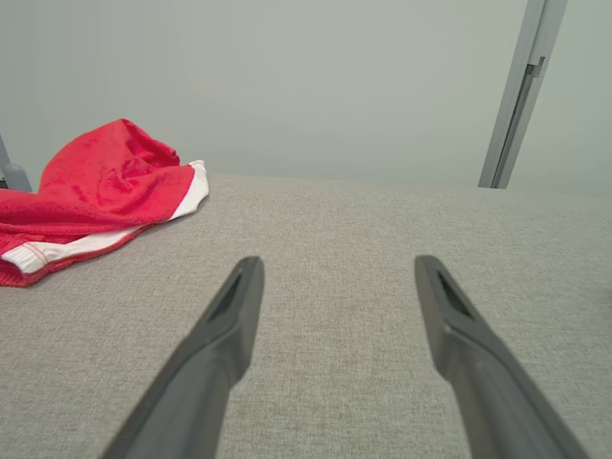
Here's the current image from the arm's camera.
Out of the spot at column 325, row 265 and the spot at column 337, row 457, the one further from the camera is the spot at column 325, row 265.
From the lens, the spot at column 46, row 184 is about 0.361 metres away.
The distance from the camera to the spot at column 404, row 148 minus the distance to the spot at column 323, row 208 comes out to 0.311 metres.
Of the spot at column 409, row 334 and the spot at column 231, row 318, the camera is farther from the spot at column 409, row 334.
The segment joining the spot at column 325, row 265 and the spot at column 323, row 208 has a length of 0.107 metres.
